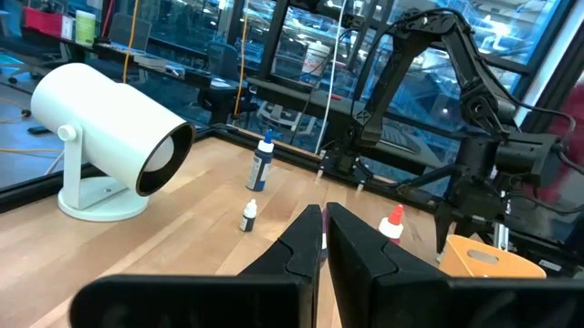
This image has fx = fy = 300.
In terms of distance to the camera, between point (x=36, y=28) and point (x=71, y=114) the larger belongs to point (x=36, y=28).
The range from the camera to point (x=104, y=156) is 32.4 cm.
The distance between the lens and point (x=169, y=247) is 35.4 cm.
The distance from the camera to point (x=213, y=14) is 281.9 cm.
Between point (x=502, y=27) and point (x=529, y=129), the more distant from the lens is point (x=502, y=27).
